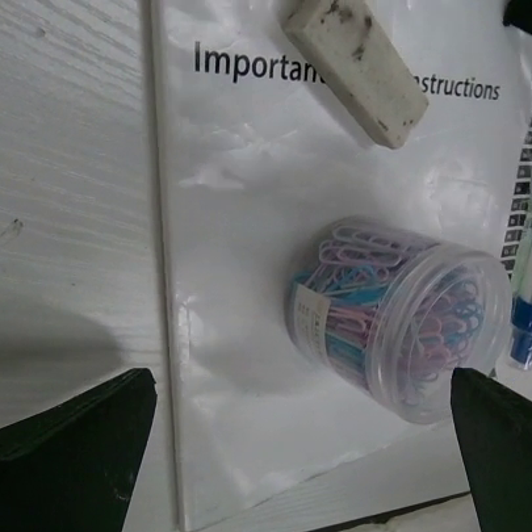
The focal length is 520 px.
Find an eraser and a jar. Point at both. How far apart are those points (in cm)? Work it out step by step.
Eraser: pixel (355, 59), depth ≈ 15.5 cm
Jar: pixel (399, 323), depth ≈ 15.4 cm
Difference across the image ≈ 8.1 cm
Depth difference = 15.5 - 15.4 = 0.1 cm
Distance = sqrt(difference across the image^2 + depth difference^2) = sqrt(8.1^2 + 0.1^2) = 8.1 cm
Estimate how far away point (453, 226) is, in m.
0.249
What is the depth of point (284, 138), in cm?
16.7
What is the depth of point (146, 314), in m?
0.157
